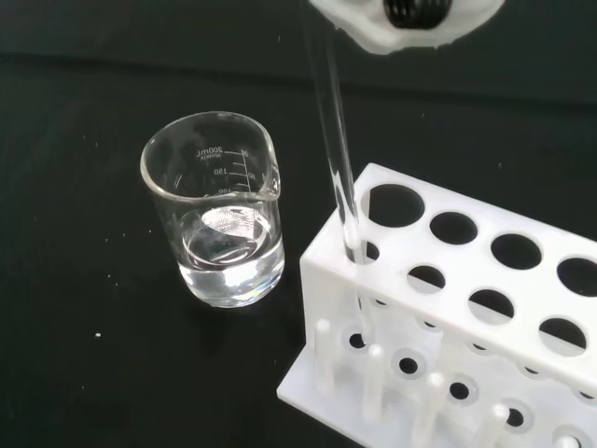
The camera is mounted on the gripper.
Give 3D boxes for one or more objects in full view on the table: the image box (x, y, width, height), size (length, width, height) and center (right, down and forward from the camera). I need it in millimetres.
- clear glass beaker: [141, 112, 144, 195], [68, 64, 101], [-43, -3, 326] mm

